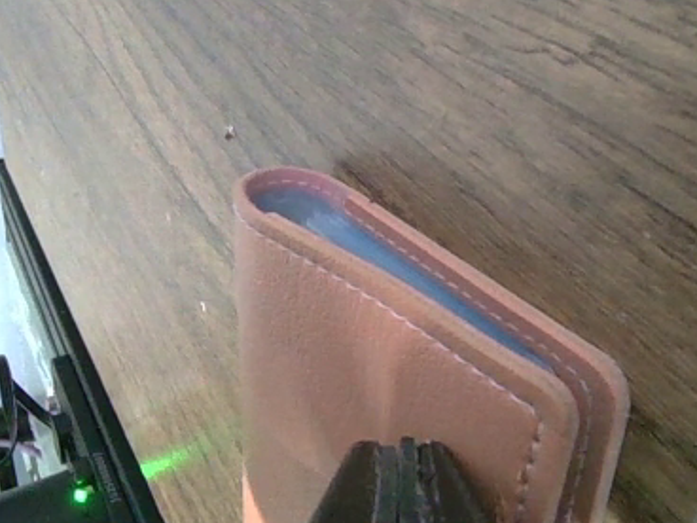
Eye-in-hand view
Input: Pick the nearer of the point at (x=665, y=336) and the point at (x=99, y=398).
Output: point at (x=665, y=336)
Input: Which of the point at (x=497, y=169) or the point at (x=57, y=93) is the shorter distance from the camera?
Output: point at (x=497, y=169)
Input: Quick one: depth of the point at (x=610, y=146) in inches? Number only.
Output: 3.1
Input: Tell me the distance from the viewpoint to the point at (x=237, y=61). Measure in inches. Number only.
Output: 6.1
Input: At what distance from the camera does the point at (x=25, y=501) appear in inches? Number only.
Output: 15.2
Input: How distant is the point at (x=610, y=146) from the point at (x=57, y=93) in inches? Number only.
Output: 11.7
